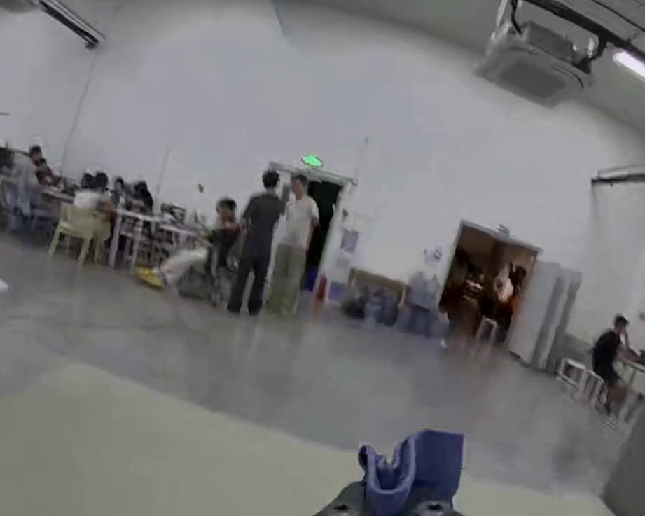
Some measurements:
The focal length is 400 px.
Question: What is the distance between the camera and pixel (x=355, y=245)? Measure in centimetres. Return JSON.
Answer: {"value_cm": 680}

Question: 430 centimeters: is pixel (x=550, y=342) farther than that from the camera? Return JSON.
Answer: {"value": true}

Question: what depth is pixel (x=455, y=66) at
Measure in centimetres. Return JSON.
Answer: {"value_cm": 670}

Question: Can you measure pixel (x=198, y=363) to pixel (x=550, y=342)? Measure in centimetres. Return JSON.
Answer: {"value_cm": 553}

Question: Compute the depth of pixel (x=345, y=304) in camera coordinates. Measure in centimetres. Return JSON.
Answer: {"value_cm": 645}

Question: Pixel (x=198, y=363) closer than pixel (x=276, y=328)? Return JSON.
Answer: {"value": true}

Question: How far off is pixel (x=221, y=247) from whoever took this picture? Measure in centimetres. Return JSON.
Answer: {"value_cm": 453}

